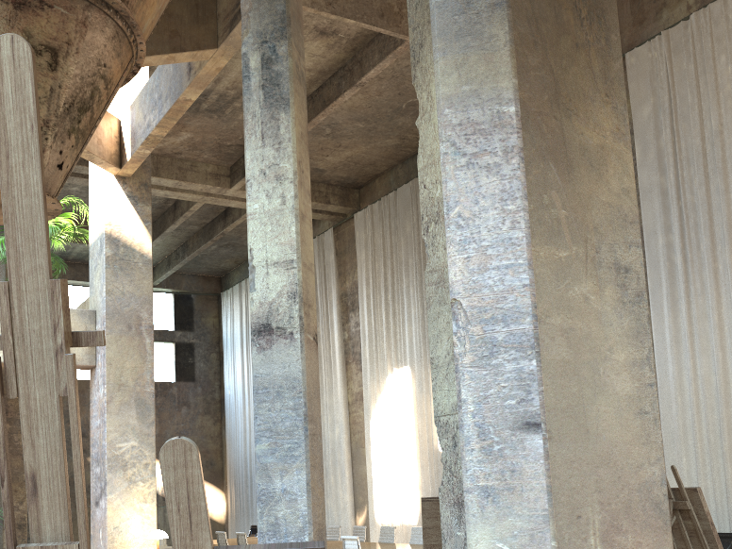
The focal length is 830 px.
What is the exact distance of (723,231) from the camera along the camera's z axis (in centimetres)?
1268

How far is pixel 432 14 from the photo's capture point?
11.8 feet

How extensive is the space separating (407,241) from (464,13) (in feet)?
52.5

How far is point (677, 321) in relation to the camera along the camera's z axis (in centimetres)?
1314

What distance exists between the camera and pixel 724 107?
12.9 metres

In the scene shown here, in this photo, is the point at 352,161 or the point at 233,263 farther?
the point at 233,263

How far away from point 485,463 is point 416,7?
3019 millimetres

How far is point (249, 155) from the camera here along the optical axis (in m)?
5.09

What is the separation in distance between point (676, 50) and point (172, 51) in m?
9.01

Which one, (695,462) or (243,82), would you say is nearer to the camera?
(243,82)

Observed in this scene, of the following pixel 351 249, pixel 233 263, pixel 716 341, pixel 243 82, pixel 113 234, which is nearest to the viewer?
pixel 243 82

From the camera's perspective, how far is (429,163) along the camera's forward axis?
4810 millimetres

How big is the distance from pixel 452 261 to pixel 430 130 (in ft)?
5.59

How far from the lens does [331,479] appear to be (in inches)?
834

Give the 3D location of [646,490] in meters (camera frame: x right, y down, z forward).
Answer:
(1.51, 1.16, 4.40)

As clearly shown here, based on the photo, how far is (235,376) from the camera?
2703cm

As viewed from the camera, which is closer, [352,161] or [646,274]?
[646,274]

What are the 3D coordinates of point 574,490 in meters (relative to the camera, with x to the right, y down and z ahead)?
(1.05, 1.09, 4.12)

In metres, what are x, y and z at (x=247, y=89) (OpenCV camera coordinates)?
(-0.73, -1.12, 5.20)

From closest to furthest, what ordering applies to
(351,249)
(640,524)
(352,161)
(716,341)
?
(640,524) → (716,341) → (352,161) → (351,249)

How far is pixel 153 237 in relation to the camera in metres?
23.3

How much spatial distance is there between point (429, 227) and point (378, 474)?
15.5 meters

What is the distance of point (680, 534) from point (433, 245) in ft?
7.57
